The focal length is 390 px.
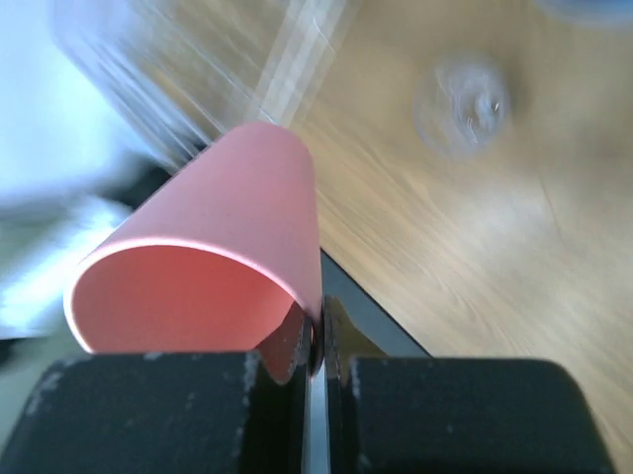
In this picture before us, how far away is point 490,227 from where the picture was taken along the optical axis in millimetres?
349

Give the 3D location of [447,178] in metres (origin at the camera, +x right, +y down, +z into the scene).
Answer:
(0.119, -0.058, 0.361)

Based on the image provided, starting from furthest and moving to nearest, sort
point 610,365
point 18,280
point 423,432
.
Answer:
1. point 18,280
2. point 610,365
3. point 423,432

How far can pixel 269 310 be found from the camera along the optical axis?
17.5 centimetres

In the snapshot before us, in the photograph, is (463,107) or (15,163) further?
(15,163)

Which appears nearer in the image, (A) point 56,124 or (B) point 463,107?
(B) point 463,107

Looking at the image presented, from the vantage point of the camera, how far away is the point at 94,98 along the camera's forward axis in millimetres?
654

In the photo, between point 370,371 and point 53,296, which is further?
point 53,296

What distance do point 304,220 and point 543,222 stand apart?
0.26m

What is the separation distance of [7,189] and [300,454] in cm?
81.7

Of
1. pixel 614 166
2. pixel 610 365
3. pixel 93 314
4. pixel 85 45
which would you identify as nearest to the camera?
pixel 93 314

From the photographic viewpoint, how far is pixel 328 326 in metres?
0.11

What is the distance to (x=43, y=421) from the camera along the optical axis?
30 mm

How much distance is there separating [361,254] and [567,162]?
219mm

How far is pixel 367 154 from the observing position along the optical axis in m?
0.41

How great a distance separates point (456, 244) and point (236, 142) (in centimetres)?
25.4

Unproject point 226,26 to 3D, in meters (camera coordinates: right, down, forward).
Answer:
(-0.119, -0.269, 0.482)

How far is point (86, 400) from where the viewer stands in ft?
0.10

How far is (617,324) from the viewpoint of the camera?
0.31m

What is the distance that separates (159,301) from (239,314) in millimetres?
35

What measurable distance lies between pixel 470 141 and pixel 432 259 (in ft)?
0.39

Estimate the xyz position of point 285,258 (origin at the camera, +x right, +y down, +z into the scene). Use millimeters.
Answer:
(-11, 6, 118)

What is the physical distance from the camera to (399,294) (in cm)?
42.5
